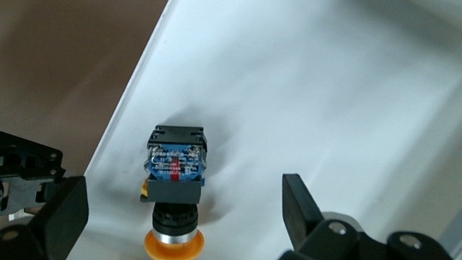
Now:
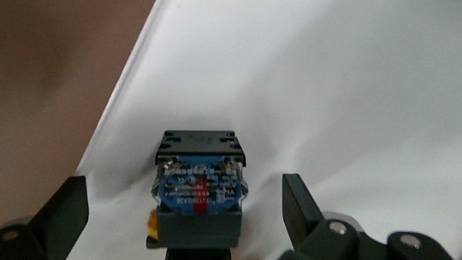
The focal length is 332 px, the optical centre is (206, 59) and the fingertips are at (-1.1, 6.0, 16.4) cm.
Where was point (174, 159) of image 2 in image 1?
[158, 146]
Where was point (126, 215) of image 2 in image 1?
[129, 180]
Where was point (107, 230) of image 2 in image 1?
[116, 189]
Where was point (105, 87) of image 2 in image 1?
[114, 93]
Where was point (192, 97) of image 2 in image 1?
[174, 103]
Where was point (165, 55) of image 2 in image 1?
[156, 75]
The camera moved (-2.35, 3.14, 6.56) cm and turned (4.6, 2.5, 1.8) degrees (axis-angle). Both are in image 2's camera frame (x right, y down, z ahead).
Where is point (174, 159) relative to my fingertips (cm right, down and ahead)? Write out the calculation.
In image 1: (158, 146)
Lens distortion: small
With the camera's turn undone = (158, 146) rotated by (-4.6, -2.5, -1.8) degrees = (145, 178)
Shift in x = 145 − 174 = -29 px
Pixels from centre = 145 − 206 = -61 px
Depth = (focal length × move right − pixels from centre × move ahead) / shift = (332 × (-2.35) − (-61) × 6.56) / (-29) = (-780.2 − (-400.16)) / (-29) = -380.04 / (-29) = 13.1 cm
Right of the camera = (x − centre x) × depth / focal length = (174 − 206) × 13.1 / 332 = -1.3 cm
Down from the camera = (y − centre y) × depth / focal length = (159 − 59) × 13.1 / 332 = 3.9 cm
From the fingertips = (right, down, depth) − fingertips = (-1.3, 3.9, 13.1) − (-1.1, 6.0, 16.4) = (-0.2, -2.1, -3.3) cm
Would closing now pinch that exact spot? no
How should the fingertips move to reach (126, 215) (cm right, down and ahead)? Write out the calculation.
In image 1: (129, 180)
Lens distortion: small
With the camera's turn undone = (129, 180) rotated by (-4.6, -2.5, -1.8) degrees = (115, 215)
Shift in x = 115 − 126 = -11 px
Pixels from centre = 115 − 206 = -91 px
Depth = (focal length × move right − pixels from centre × move ahead) / shift = (332 × (-2.35) − (-91) × 6.56) / (-11) = (-780.2 − (-596.96)) / (-11) = -183.24 / (-11) = 16.7 cm
Right of the camera = (x − centre x) × depth / focal length = (126 − 206) × 16.7 / 332 = -4.0 cm
Down from the camera = (y − centre y) × depth / focal length = (215 − 59) × 16.7 / 332 = 7.8 cm
From the fingertips = (right, down, depth) − fingertips = (-4.0, 7.8, 16.7) − (-1.1, 6.0, 16.4) = (-2.9, 1.8, 0.3) cm
Would closing now pinch that exact spot? no
